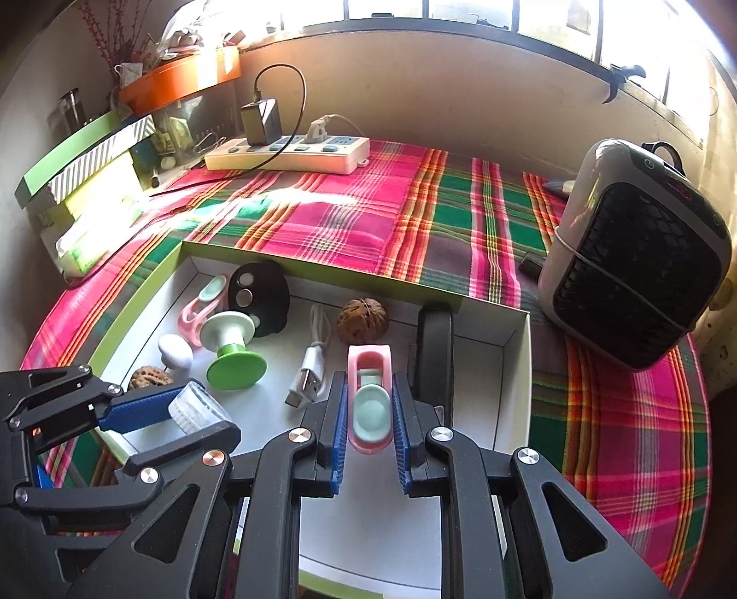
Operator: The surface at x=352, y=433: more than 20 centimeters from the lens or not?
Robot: No.
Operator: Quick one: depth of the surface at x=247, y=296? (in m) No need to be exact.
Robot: 0.15 meters.
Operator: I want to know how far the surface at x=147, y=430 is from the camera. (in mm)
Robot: 123 millimeters.
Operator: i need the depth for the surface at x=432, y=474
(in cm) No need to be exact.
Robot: 7 centimeters.
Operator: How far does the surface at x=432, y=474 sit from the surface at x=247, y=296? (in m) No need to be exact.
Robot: 0.13 meters.
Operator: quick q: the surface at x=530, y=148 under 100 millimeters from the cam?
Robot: No.
